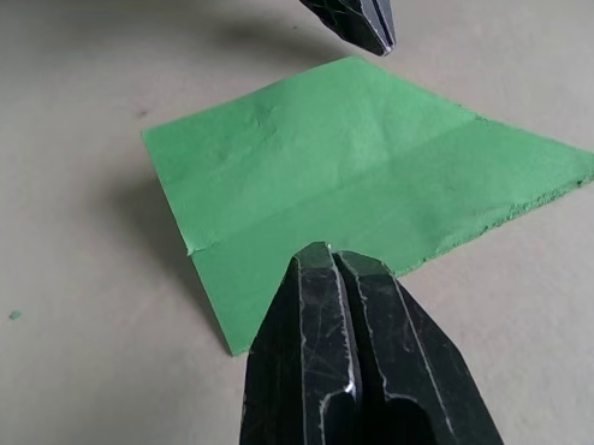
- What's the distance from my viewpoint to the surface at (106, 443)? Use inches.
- It's roughly 4.7 inches from the lens.
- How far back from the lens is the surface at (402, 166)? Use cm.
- Somewhere near 16.2 centimetres.
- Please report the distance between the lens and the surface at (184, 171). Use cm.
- Somewhere near 15.5 centimetres.
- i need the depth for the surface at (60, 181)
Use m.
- 0.165 metres.
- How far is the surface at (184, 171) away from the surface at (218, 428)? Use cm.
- Around 7.9 centimetres, point to point.
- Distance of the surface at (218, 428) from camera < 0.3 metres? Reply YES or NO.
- YES.
